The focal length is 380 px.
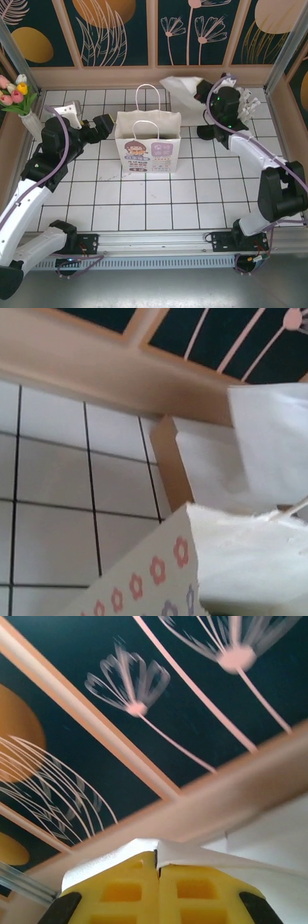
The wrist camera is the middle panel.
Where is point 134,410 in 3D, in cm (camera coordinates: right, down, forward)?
(-3.4, -9.0, 66.5)

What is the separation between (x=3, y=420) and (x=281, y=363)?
47.0 centimetres

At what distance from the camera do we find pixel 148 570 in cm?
20.1

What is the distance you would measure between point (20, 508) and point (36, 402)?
18.2 cm

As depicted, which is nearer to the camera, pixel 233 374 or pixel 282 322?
pixel 282 322

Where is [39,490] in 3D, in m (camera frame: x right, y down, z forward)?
(-0.140, 0.035, 0.469)

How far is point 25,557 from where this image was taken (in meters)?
0.411

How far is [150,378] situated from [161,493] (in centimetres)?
20.2

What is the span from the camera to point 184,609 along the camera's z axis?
172 mm

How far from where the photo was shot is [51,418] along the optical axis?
55.3 cm

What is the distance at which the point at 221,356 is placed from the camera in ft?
2.086

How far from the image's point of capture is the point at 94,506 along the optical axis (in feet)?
1.638

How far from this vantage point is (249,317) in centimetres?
58.5

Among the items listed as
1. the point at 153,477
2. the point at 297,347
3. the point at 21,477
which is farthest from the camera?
the point at 297,347

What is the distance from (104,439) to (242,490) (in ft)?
0.777

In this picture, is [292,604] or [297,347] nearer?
[292,604]

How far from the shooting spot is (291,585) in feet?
1.100

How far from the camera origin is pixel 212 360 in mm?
640

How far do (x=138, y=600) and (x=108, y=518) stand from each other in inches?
11.73

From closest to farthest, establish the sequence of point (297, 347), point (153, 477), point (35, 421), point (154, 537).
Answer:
point (154, 537)
point (35, 421)
point (153, 477)
point (297, 347)

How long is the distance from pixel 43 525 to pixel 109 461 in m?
0.152

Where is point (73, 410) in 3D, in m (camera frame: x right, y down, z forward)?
(-0.124, -0.079, 0.587)

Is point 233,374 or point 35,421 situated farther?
point 233,374
